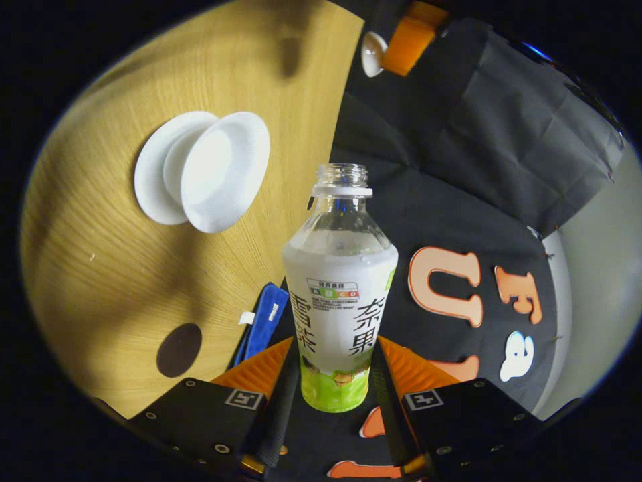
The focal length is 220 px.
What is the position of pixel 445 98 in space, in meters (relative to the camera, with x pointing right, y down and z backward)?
(0.430, -0.588, -0.505)

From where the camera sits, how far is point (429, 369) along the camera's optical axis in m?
0.08

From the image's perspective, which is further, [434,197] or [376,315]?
[434,197]

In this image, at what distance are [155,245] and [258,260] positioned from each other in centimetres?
26.4

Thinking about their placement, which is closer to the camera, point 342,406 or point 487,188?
point 342,406

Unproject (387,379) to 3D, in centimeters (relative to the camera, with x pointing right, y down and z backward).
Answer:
(3.1, 7.6, -8.0)

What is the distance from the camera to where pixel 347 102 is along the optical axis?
0.67m

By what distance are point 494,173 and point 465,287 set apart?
1.904ft

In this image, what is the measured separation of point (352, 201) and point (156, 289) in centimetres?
18.1

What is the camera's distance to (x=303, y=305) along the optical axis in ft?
0.30

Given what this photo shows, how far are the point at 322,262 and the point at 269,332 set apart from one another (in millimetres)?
522

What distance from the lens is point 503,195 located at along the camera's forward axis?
2.332ft

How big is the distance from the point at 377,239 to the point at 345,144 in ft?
2.69

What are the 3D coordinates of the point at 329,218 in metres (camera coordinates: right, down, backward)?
(0.004, -0.011, -0.095)

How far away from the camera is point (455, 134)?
616 mm

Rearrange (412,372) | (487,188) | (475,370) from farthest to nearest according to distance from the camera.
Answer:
1. (487,188)
2. (475,370)
3. (412,372)

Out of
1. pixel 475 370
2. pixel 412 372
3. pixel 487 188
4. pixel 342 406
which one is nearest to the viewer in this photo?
pixel 412 372

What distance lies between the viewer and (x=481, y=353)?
1.422 feet

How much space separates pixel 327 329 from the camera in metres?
0.09

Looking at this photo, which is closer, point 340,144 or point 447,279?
point 447,279

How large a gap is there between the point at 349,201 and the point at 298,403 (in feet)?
1.85

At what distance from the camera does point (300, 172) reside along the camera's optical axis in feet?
1.45

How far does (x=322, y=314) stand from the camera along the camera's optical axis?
87mm
